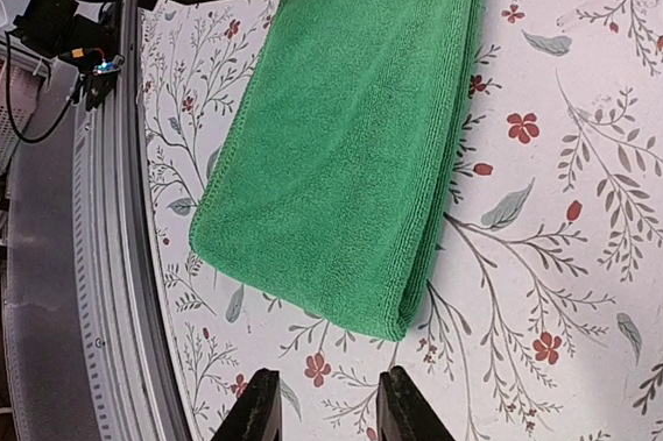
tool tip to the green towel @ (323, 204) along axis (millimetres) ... 128
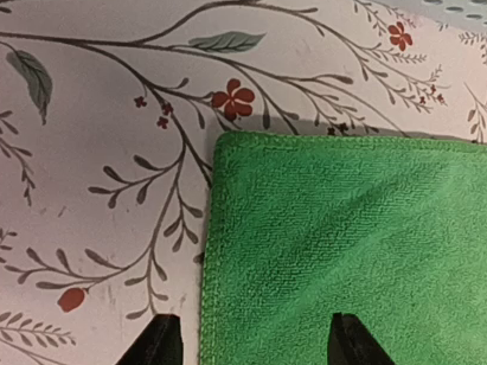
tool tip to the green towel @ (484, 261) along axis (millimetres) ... 84
